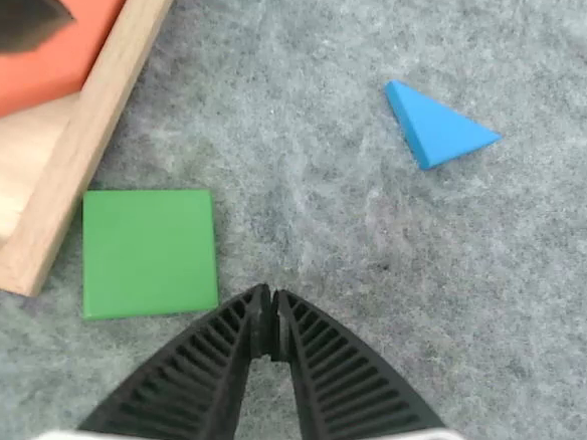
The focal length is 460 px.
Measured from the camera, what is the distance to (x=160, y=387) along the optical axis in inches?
3.49

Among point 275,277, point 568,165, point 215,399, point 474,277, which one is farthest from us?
point 568,165

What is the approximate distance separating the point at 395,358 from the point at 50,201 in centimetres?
11.9

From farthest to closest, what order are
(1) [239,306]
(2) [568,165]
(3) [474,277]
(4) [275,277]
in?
(2) [568,165] → (3) [474,277] → (4) [275,277] → (1) [239,306]

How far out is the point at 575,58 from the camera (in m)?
0.21

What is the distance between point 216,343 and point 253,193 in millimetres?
62

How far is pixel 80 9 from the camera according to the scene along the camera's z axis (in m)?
0.14

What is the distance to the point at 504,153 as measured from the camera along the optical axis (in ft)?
0.61

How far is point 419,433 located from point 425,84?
0.465 ft

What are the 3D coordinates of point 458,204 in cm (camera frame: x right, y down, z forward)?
(6.3, -0.6, 17.5)

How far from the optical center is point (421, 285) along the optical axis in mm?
164

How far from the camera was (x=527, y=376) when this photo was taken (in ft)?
0.55

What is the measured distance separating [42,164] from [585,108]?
216 millimetres

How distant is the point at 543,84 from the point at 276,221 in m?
0.14

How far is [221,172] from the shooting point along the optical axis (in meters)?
0.15

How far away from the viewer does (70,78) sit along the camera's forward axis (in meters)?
0.14

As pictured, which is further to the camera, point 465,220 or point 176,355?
point 465,220

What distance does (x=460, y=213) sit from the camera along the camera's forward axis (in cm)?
17.5

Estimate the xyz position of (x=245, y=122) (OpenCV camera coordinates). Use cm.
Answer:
(-1.7, -3.4, 16.0)

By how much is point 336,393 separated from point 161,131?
102 mm

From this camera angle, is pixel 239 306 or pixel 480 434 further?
pixel 480 434

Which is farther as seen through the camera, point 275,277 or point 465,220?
point 465,220

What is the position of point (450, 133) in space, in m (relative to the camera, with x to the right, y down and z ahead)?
(0.059, -0.033, 0.172)
